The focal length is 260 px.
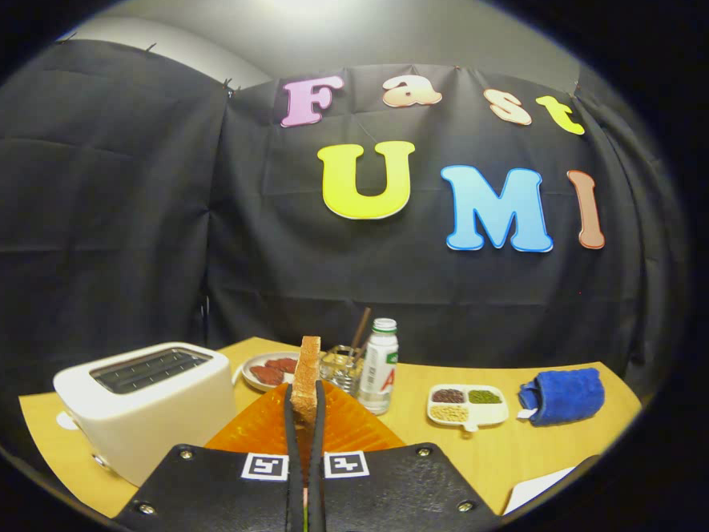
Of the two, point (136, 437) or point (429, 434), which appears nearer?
point (136, 437)

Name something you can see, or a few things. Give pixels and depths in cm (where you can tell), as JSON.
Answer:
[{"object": "bread slice", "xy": [308, 374]}, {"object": "orange tray", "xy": [355, 430], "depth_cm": 8.5}]

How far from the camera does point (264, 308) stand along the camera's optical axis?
86.5 cm

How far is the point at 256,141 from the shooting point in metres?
0.924

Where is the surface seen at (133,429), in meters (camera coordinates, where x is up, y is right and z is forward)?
(-0.173, -0.192, 0.125)

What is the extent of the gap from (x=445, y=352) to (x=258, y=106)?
134.4cm

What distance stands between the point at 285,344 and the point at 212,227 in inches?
24.23

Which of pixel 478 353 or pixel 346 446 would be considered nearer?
pixel 346 446

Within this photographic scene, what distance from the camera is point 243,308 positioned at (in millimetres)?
889

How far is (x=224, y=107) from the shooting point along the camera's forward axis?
37.35 inches

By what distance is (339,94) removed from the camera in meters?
0.856

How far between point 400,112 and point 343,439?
1.021 meters

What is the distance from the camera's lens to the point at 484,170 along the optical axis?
70.4 centimetres

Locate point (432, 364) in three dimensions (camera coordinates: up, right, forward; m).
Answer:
(-0.326, 0.243, 0.711)

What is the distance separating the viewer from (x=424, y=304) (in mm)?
732

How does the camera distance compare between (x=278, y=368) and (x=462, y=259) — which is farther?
(x=462, y=259)

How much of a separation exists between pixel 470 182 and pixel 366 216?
1.170 ft

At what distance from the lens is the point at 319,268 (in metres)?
0.823
